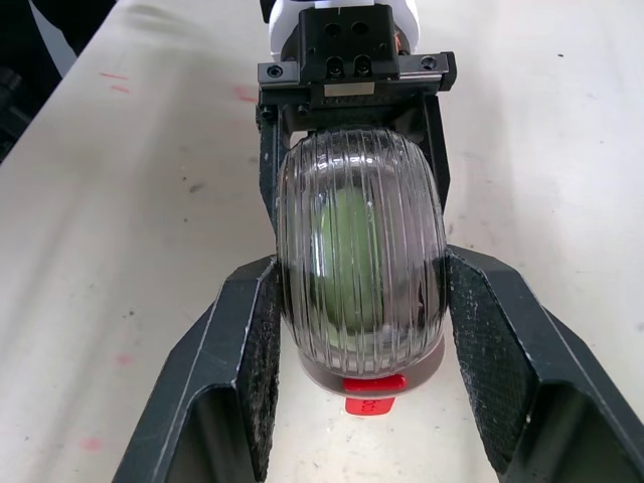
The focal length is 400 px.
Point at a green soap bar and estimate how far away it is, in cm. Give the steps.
Location: (347, 252)
Endpoints: (348, 187), (348, 330)
Apparent span = 330 - 187 = 143 px
Real span: about 3.2 cm
Distance = focal length * real span / apparent span = 400 * 3.2 / 143 = 9.0 cm
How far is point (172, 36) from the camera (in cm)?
28.2
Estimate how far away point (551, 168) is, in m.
0.227
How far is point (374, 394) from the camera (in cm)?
9.2
